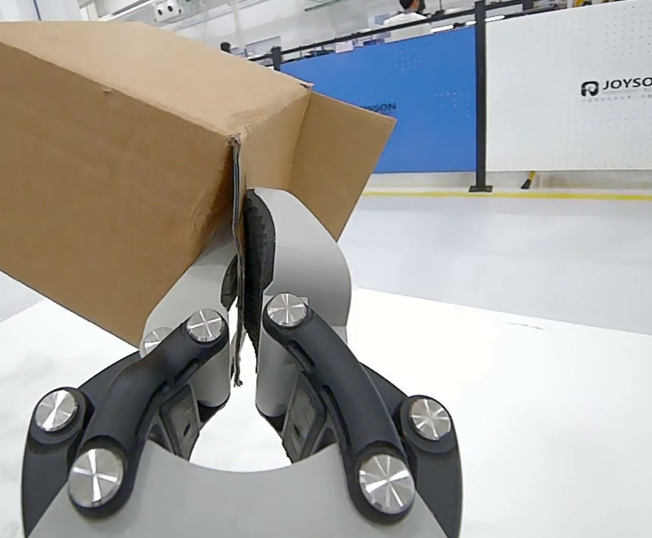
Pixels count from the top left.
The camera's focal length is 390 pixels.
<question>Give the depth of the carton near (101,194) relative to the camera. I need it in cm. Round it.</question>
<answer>11</answer>
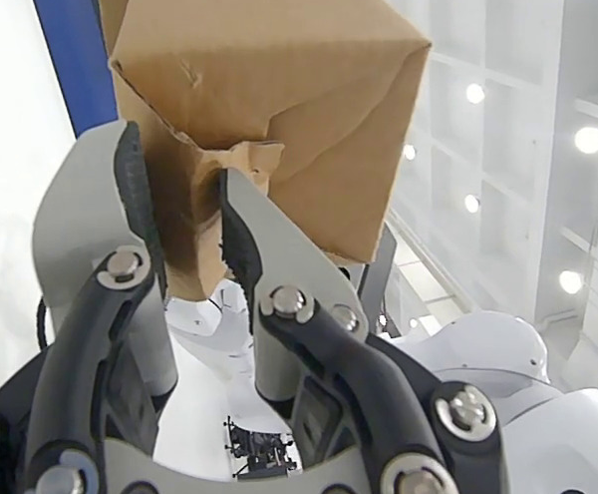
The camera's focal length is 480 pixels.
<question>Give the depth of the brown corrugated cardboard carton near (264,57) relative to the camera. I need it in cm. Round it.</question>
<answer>13</answer>
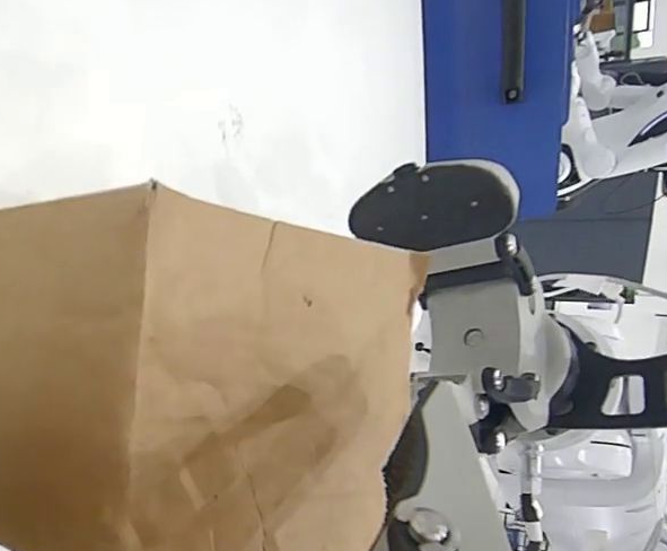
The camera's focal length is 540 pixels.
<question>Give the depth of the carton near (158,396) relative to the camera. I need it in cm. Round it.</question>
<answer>9</answer>
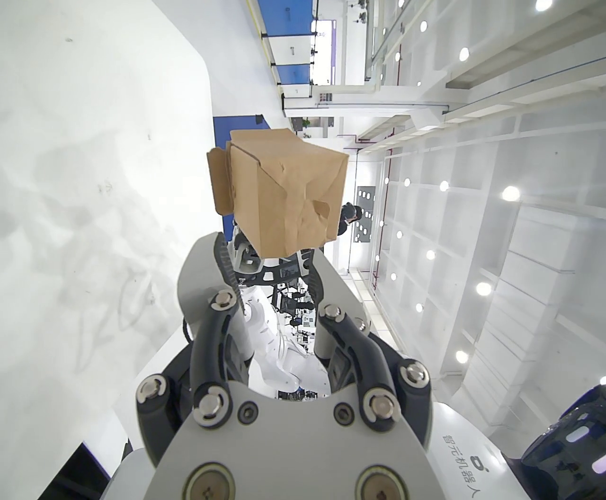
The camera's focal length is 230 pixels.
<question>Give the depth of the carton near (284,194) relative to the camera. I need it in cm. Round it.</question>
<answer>17</answer>
